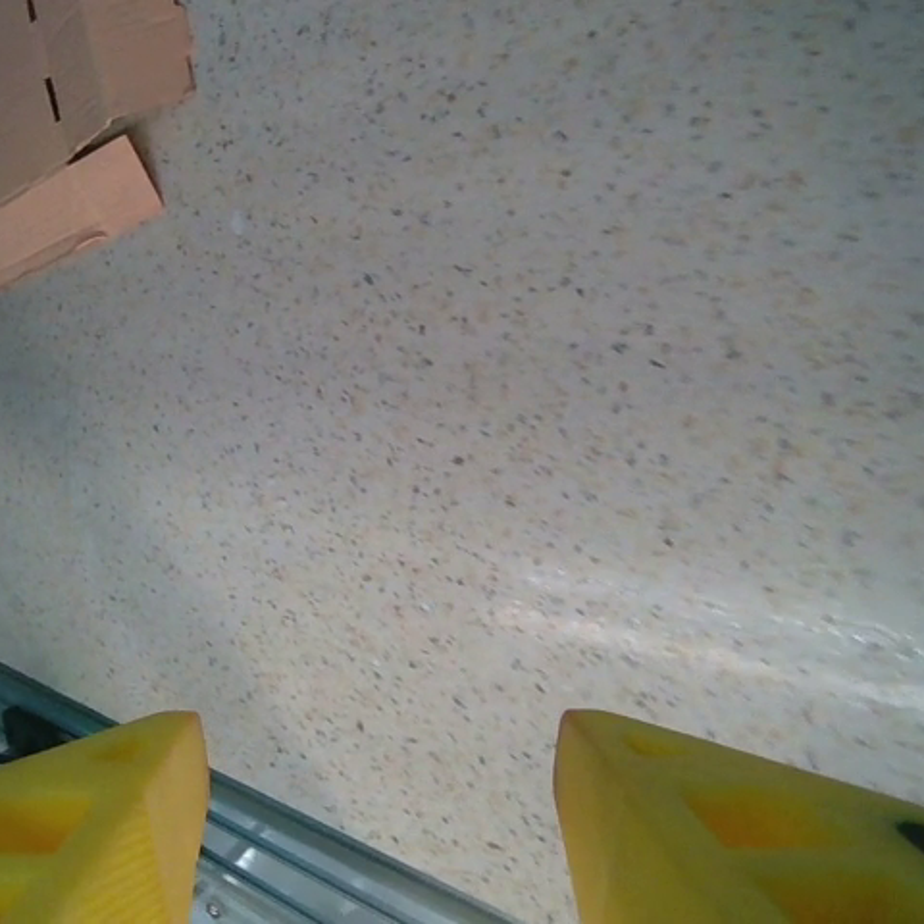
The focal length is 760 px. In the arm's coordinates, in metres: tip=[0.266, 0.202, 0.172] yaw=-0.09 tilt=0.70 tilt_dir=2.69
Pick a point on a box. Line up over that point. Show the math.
Box: pixel (12, 97)
Going straight down, the gripper lands at: (725, 486)
Offset right in the picture ≈ -0.333 m
Offset up in the picture ≈ 0.152 m
Picture right, in the arm's axes = (cos(yaw), sin(yaw)) = (cos(-0.09), sin(-0.09)) = (0.996, -0.090)
Picture up, in the arm's axes = (-sin(yaw), cos(yaw)) = (0.090, 0.996)
Move = offset right · picture right + offset up · picture up = -0.333 · (0.996, -0.090) + 0.152 · (0.090, 0.996) = (-0.318, 0.181) m
Goal = tip + move = (0.266, 0.202) + (-0.318, 0.181) = (-0.052, 0.383) m
Distance to move = √((-0.318)² + 0.181²) = 0.366 m
Lined up already (within 0.02 m)? 0.366 ≥ 0.02, so no
